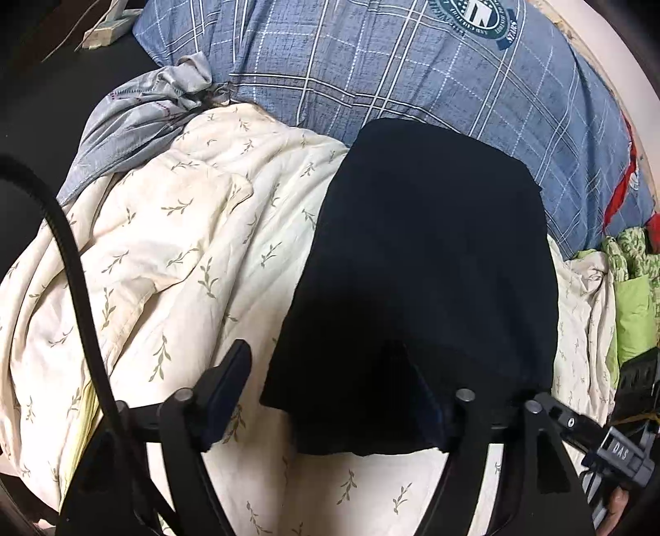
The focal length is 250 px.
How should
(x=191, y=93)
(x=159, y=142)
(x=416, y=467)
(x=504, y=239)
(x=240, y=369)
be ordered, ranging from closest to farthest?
(x=240, y=369), (x=416, y=467), (x=504, y=239), (x=159, y=142), (x=191, y=93)

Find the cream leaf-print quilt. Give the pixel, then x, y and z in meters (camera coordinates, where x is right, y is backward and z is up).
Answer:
(173, 248), at (-0.108, -0.160, 0.021)

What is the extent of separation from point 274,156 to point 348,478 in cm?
29.0

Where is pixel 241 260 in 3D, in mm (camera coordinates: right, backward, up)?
(-58, -171, 12)

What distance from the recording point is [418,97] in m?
0.268

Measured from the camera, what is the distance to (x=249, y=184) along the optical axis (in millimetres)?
200

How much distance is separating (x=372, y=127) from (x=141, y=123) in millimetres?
244

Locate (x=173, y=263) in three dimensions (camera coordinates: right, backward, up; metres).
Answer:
(-0.105, -0.155, 0.010)

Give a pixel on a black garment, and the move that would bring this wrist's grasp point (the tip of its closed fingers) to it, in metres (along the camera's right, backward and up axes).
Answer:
(433,256), offset (0.070, -0.025, 0.049)

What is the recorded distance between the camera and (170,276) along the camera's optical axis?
0.150m

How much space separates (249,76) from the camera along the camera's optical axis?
26.1 cm

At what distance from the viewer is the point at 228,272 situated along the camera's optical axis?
16.0 centimetres

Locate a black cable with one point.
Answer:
(70, 256)

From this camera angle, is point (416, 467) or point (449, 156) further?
point (449, 156)

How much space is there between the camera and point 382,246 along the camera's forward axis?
15.2cm

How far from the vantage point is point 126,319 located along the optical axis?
0.121m

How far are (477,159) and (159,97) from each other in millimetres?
366

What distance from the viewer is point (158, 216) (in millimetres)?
165

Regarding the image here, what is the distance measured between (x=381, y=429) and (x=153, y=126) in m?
0.334

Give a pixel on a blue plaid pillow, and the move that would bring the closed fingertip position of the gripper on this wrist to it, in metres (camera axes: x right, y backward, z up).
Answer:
[413,74], offset (0.118, -0.118, 0.306)

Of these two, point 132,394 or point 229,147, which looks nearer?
point 132,394
